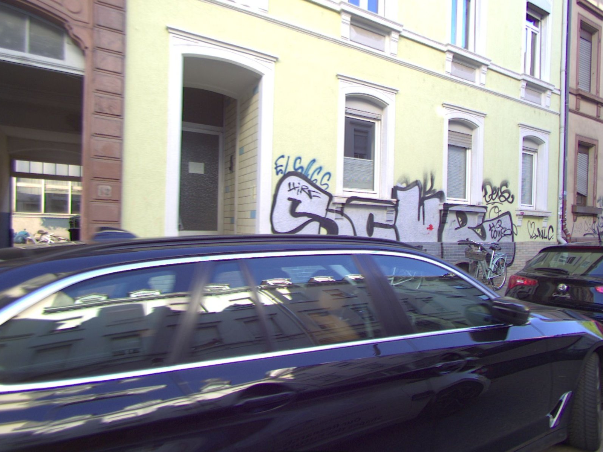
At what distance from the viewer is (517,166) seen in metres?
9.31

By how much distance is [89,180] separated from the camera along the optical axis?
15.3 feet

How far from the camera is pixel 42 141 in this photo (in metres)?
13.5

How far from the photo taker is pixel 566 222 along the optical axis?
10.4 meters

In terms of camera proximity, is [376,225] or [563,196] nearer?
[376,225]

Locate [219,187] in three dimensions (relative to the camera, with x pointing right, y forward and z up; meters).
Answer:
(-1.69, 7.74, 0.76)

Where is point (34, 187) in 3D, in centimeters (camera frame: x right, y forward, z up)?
(-1408, 1996, 197)

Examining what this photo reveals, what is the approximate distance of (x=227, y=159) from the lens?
748 centimetres

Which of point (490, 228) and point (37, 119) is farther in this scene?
point (37, 119)

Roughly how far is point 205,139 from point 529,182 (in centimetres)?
843

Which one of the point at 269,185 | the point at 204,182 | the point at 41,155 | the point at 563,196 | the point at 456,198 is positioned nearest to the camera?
the point at 269,185

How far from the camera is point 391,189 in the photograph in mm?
7137

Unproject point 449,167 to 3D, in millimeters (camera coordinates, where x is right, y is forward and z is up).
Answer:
(3383, 8426, 1300)

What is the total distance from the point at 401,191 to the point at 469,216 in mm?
2139

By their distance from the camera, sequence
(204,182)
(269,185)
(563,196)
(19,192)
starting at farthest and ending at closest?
(19,192) > (563,196) > (204,182) > (269,185)

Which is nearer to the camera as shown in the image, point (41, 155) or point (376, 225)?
point (376, 225)

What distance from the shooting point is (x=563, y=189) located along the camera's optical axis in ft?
34.1

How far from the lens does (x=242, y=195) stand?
6.36m

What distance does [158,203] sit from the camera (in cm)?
516

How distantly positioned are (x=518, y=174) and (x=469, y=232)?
8.12 feet

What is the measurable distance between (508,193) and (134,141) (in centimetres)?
834

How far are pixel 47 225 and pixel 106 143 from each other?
18410mm

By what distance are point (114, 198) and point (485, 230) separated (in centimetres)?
772
